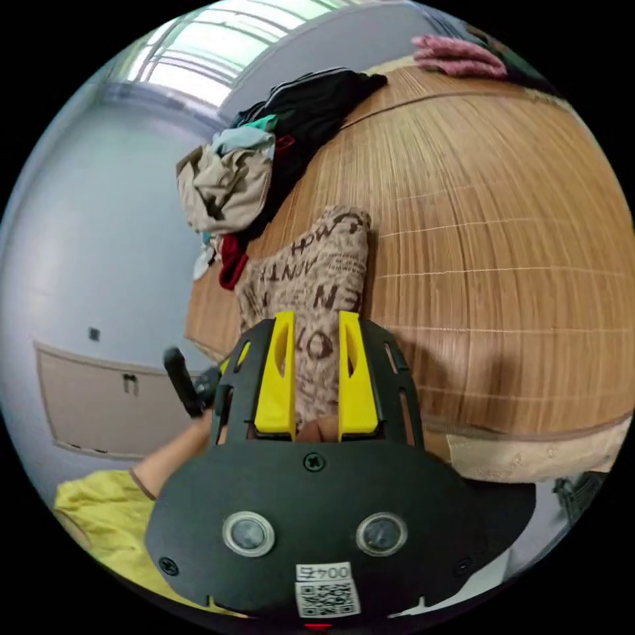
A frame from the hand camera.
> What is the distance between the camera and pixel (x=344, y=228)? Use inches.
10.2 in
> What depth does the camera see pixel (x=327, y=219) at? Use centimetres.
28.4 cm
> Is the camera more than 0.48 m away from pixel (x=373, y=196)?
nope
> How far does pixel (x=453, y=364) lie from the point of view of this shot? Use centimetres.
17.6 cm
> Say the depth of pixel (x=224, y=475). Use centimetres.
3.8 cm
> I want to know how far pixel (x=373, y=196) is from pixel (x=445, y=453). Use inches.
16.6 in
